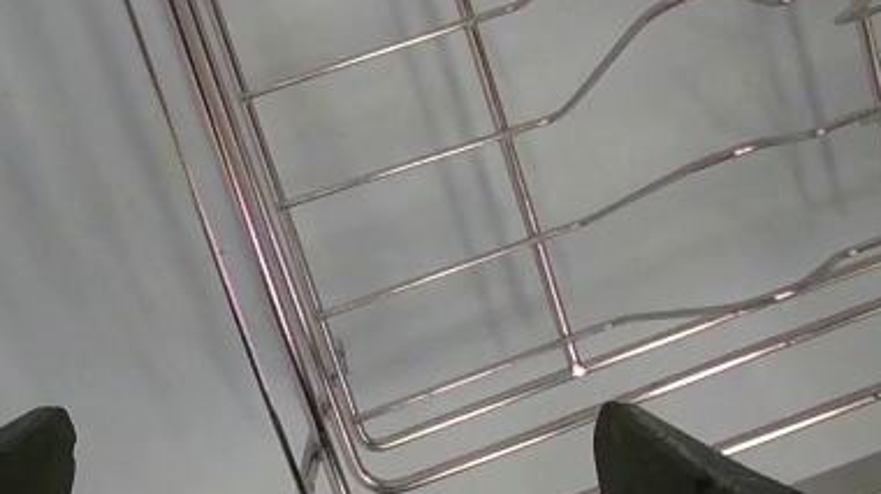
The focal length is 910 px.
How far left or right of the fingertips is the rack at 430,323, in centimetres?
Maybe 2.8 centimetres to the right.

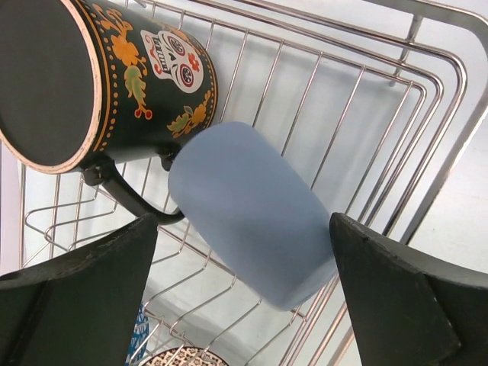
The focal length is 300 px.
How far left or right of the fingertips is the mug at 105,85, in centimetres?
Maybe 6.7 centimetres to the left.

